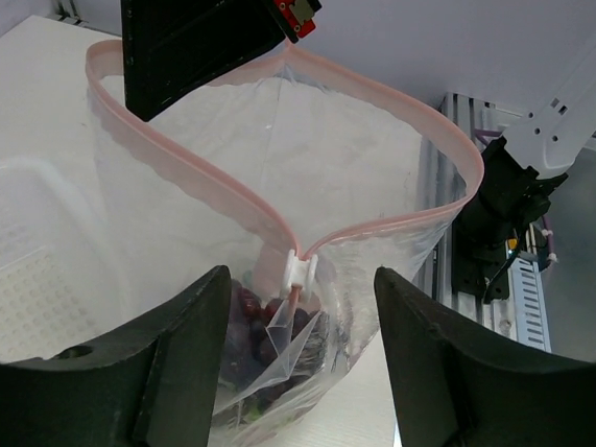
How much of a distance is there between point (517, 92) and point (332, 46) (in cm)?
33.7

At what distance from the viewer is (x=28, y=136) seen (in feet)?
1.819

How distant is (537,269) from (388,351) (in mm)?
482

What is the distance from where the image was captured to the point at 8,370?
4.1 centimetres

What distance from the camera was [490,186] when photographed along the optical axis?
0.452m

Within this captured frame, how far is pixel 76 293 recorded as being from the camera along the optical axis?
43.0 centimetres

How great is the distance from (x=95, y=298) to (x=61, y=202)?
0.353 ft

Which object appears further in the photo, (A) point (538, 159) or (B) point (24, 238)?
(B) point (24, 238)

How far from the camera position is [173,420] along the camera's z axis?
86 mm

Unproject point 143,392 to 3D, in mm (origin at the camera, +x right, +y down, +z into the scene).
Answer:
(-27, 29, 71)

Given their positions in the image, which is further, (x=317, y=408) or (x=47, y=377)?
(x=317, y=408)

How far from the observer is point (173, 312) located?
0.100 metres

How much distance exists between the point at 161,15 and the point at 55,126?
0.500 metres

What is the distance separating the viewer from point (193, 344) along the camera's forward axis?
100 millimetres

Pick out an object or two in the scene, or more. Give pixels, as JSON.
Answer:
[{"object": "pink zipper", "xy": [238, 196]}]

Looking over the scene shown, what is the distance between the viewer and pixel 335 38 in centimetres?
70.8

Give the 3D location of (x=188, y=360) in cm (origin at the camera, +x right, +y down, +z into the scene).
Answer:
(-2.6, 3.2, 9.5)

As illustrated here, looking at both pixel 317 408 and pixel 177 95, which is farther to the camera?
pixel 317 408
